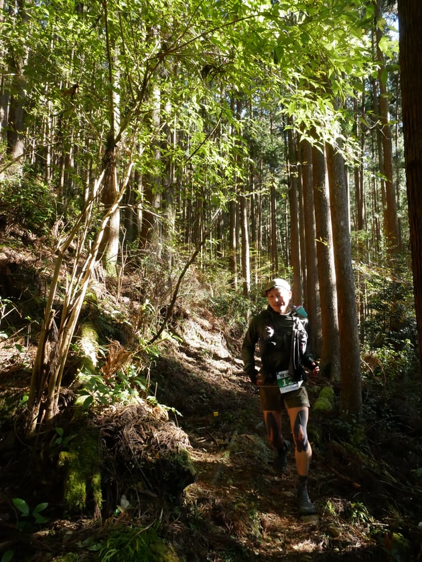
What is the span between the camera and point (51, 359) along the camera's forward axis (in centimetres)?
268

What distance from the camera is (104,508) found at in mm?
2365

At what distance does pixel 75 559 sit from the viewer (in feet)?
6.16

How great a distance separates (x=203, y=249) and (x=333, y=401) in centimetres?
796

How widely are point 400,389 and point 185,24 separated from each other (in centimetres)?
880

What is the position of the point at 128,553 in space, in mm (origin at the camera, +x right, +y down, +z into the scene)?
(-483, 1595, 1924)

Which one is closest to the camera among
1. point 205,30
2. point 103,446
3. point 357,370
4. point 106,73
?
point 103,446

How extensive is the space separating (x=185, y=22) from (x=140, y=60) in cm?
72

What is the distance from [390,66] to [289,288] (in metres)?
2.52

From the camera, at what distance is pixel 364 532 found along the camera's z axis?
3.37 m

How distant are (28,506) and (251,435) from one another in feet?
12.3

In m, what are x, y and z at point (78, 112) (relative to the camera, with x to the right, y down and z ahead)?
(-1.36, -1.74, 3.39)

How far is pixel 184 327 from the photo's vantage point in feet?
29.0

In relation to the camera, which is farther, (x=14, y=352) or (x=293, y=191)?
(x=293, y=191)

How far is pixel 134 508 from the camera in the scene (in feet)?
7.95

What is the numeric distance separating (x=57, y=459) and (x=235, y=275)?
13.1 metres

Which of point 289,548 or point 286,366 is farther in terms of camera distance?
point 286,366

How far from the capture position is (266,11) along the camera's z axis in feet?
9.07

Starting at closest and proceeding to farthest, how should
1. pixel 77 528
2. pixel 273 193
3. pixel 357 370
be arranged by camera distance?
pixel 77 528
pixel 357 370
pixel 273 193

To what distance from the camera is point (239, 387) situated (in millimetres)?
7789

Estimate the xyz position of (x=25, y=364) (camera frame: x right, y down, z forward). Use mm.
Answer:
(-1856, 842, 3299)

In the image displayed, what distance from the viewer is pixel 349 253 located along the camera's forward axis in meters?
7.18

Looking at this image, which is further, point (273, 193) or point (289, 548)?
point (273, 193)
